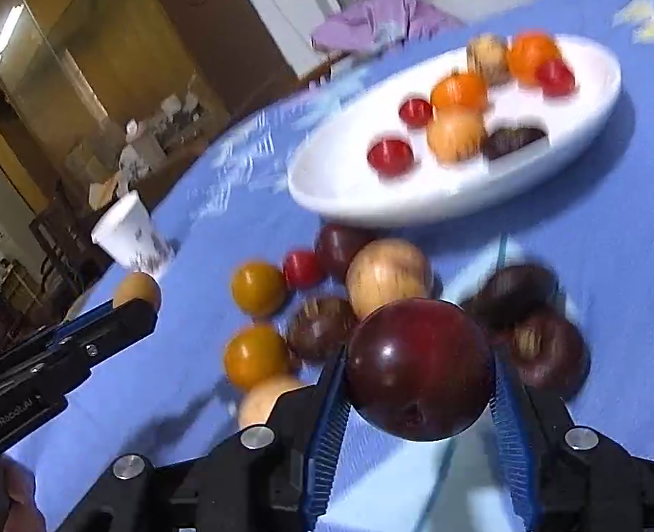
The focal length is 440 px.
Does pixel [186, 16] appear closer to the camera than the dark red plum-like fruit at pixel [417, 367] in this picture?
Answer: No.
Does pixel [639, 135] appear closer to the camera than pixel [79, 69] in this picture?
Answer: Yes.
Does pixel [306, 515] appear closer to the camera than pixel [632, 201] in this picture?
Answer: Yes.
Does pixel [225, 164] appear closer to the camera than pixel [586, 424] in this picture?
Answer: No.
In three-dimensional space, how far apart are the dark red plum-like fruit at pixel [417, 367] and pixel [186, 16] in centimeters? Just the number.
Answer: 137.4
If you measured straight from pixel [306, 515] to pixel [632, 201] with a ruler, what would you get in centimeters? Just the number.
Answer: 21.8
